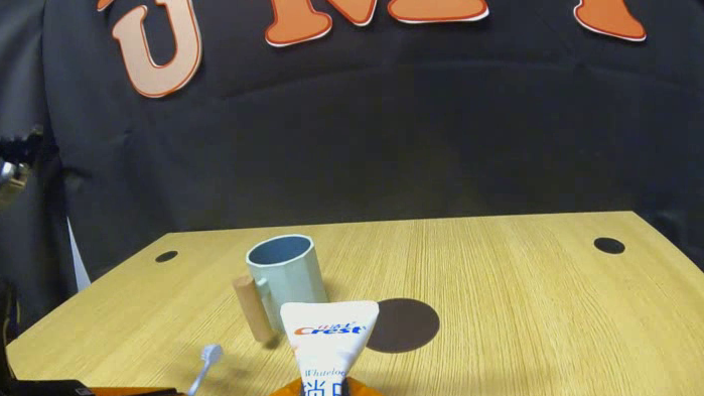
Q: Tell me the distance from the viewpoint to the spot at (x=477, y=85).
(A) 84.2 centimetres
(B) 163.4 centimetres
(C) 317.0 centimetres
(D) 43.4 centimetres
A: D
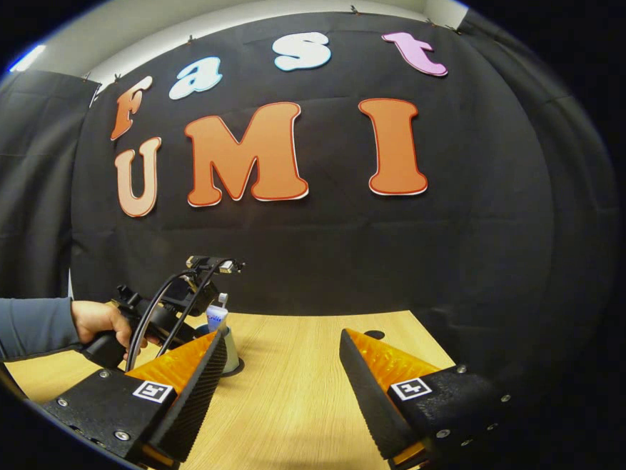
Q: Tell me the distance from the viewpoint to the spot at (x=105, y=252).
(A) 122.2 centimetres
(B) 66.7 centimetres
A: B
